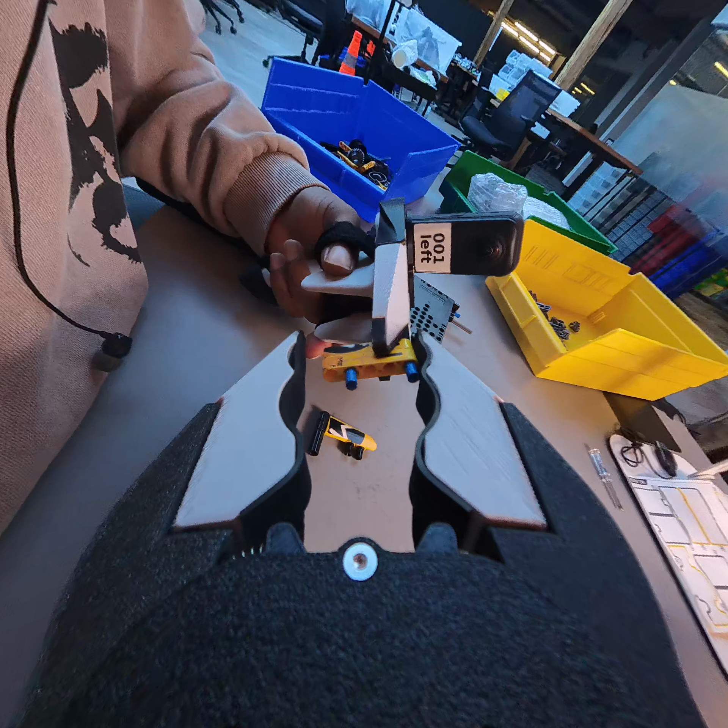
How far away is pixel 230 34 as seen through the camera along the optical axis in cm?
317.5

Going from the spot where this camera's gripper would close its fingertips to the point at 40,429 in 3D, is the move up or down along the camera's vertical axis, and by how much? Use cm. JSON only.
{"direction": "down", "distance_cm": 4.4}

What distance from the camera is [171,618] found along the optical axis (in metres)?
0.045

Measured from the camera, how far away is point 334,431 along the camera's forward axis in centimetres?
21.3

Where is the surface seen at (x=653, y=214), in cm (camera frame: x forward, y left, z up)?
(406.7, -386.0, 199.2)

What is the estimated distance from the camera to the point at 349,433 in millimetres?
216

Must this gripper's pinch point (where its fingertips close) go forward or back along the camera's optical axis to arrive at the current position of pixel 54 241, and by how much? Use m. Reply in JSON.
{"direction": "back", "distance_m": 0.020}

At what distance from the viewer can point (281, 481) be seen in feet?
0.225

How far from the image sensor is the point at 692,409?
239.9 centimetres

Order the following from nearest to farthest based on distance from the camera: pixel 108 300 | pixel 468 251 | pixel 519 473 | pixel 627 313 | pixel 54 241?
pixel 519 473
pixel 54 241
pixel 108 300
pixel 468 251
pixel 627 313

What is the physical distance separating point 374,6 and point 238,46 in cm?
179.7

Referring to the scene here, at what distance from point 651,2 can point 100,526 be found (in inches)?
317.35

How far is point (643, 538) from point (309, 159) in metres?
0.564

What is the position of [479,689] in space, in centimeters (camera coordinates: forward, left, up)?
(3.9, -1.5, -4.2)

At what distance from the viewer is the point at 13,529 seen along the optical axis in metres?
0.130

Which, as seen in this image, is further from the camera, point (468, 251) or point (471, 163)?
point (471, 163)

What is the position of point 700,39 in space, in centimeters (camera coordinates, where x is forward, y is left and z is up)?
(398.3, -438.4, 423.0)

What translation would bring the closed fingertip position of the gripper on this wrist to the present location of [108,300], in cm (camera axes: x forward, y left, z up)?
(2.6, 14.9, 2.3)

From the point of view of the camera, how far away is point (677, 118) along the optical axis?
3.978 m

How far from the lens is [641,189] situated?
14.102 ft

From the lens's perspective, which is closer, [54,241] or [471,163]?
[54,241]

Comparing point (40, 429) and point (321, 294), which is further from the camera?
point (321, 294)

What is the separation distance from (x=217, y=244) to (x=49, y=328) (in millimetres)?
183

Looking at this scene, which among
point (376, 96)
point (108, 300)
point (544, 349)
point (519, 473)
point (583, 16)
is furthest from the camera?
point (583, 16)

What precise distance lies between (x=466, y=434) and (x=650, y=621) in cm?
4.3

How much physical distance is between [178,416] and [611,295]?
688 millimetres

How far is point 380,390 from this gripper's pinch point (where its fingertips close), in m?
0.118
